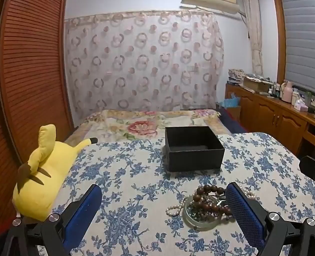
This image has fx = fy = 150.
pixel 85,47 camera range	180 centimetres
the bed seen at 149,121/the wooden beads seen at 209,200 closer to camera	the wooden beads
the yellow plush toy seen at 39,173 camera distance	44 centimetres
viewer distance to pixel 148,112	154 centimetres
